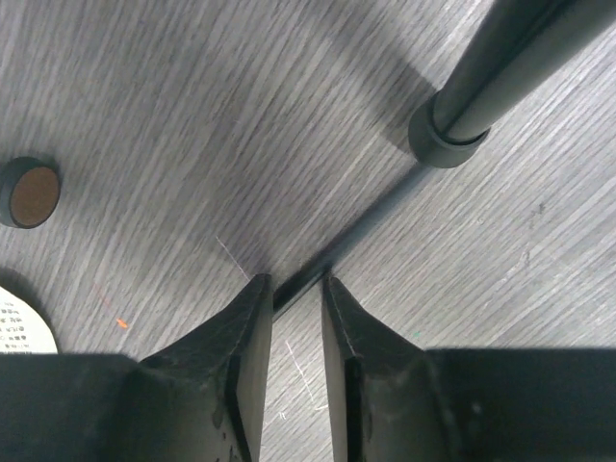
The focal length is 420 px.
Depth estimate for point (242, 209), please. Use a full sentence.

Point (242, 209) sits 135 mm from the camera.

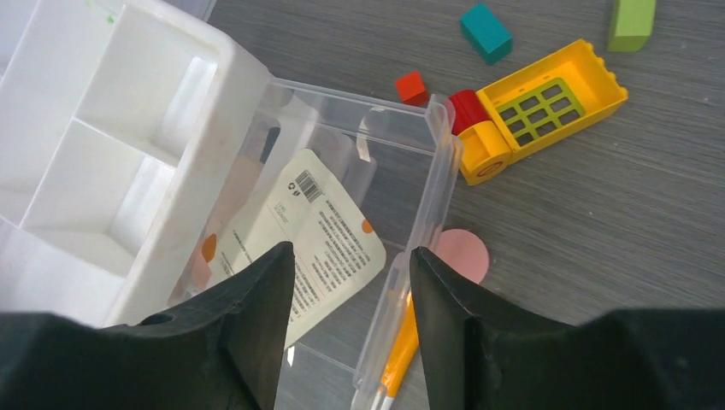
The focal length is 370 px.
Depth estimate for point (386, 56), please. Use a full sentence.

Point (386, 56) sits 401 mm from the camera.

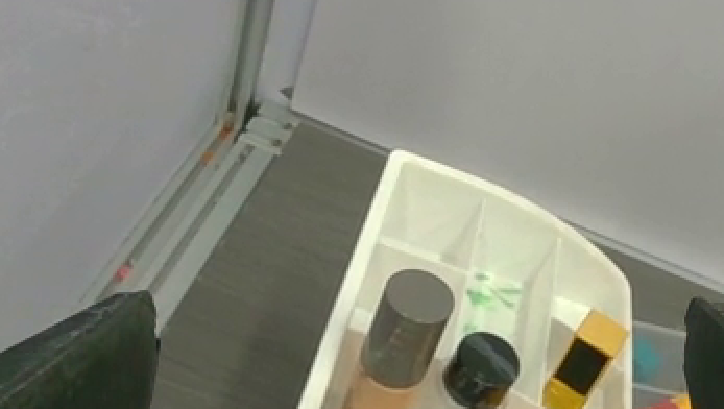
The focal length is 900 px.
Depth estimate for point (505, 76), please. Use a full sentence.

Point (505, 76) sits 863 mm from the camera.

